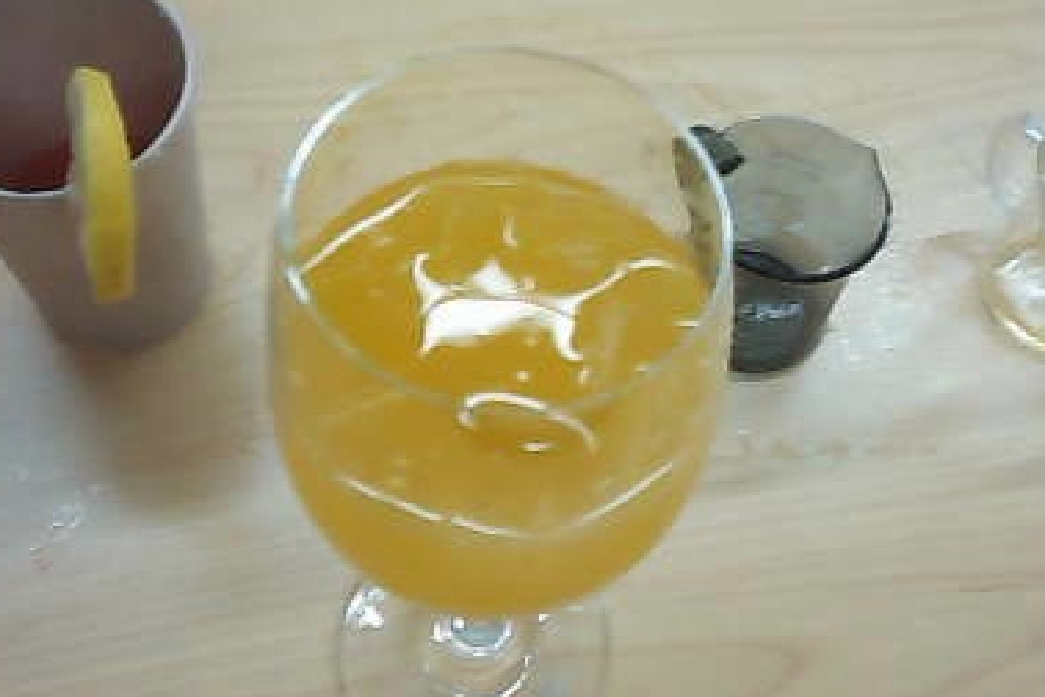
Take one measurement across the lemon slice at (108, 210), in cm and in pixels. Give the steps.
True span ~ 5.3 cm
Endpoints: (93, 68), (118, 302)
Span in the image = sqrt((118 - 93)**2 + (302 - 68)**2) = 235 px
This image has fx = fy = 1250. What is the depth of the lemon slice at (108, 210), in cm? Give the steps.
Distance from the camera = focal length * true span / span in the image = 1250 * 5.3 / 235 = 28.2 cm
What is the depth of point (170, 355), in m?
0.382
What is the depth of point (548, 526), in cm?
19.2
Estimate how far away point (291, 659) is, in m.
0.338
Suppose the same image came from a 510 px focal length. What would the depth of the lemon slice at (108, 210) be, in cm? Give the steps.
Distance from the camera = focal length * true span / span in the image = 510 * 5.3 / 235 = 11.5 cm
